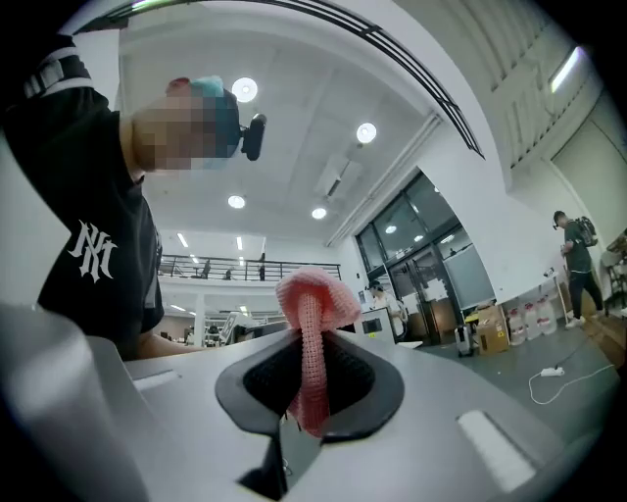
[INFO] d_depth(the spot at (375, 225), the spot at (412, 185)): 4 feet
[INFO] farther target (the spot at (243, 262), the spot at (397, 165)): The spot at (243, 262)
[INFO] the spot at (295, 136) range from camera: 10 feet
[INFO] the spot at (193, 205) z-depth: 13 feet
[INFO] the spot at (196, 288) depth estimate: 14 feet
[INFO] the spot at (375, 225)–the spot at (196, 288) distance: 23 feet
[INFO] the spot at (397, 165) ↔ the spot at (295, 136) distance: 10 feet
